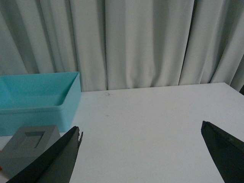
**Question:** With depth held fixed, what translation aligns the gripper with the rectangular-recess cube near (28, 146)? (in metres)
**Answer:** 0.212 m to the left; 0.196 m down.

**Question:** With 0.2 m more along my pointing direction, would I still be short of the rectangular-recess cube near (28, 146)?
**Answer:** Nope.

